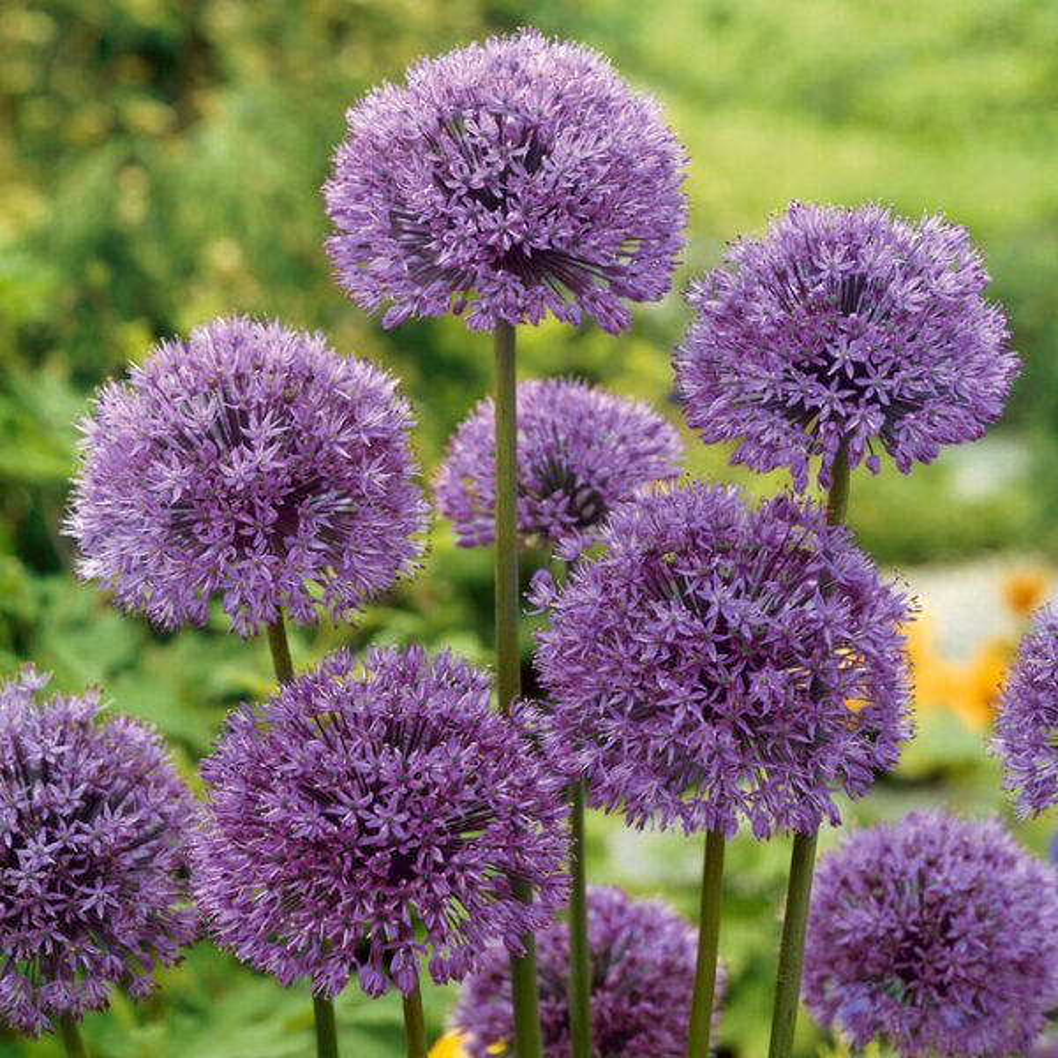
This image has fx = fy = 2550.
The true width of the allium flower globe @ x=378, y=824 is 109 mm.
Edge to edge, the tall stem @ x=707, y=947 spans 6 mm.
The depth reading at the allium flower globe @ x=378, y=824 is 737 mm.
